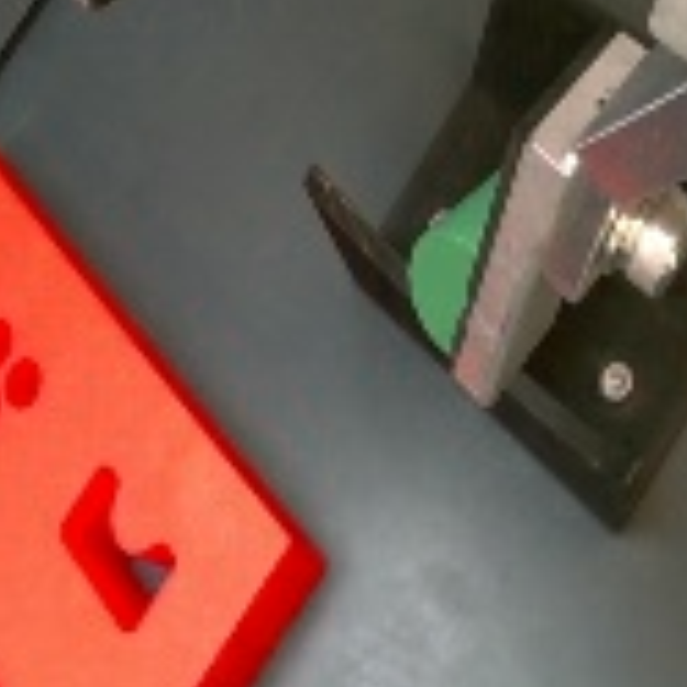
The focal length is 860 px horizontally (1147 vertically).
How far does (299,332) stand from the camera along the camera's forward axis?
0.352 meters

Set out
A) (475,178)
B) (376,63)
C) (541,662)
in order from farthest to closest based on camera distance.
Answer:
1. (376,63)
2. (475,178)
3. (541,662)

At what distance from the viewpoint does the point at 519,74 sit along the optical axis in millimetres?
337

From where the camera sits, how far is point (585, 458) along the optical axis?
9.97 inches

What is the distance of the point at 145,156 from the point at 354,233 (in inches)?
5.68

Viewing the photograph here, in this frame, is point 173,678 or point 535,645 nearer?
point 173,678

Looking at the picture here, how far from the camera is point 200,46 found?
0.395 metres

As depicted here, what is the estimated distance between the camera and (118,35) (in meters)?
0.409

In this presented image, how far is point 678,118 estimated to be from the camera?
10.0 centimetres

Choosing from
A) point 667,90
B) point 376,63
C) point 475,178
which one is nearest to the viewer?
point 667,90

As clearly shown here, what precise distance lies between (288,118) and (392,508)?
0.136 metres

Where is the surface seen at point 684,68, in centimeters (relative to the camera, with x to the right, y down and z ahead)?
(3.8, -2.3, 10.0)

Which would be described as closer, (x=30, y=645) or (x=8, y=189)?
(x=30, y=645)

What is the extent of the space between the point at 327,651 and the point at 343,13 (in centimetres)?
20.3

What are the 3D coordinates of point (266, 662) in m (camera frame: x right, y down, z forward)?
(-0.030, 0.090, 0.326)

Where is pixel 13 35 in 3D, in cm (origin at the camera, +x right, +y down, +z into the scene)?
(-17.1, -12.0, 42.5)

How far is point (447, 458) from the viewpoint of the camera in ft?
1.075

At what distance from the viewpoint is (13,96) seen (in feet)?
1.365

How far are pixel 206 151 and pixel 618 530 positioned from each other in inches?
8.07

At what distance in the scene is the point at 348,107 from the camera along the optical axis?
1.212ft

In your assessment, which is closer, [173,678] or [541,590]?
[173,678]

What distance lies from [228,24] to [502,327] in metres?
0.297

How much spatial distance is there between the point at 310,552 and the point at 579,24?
0.559ft
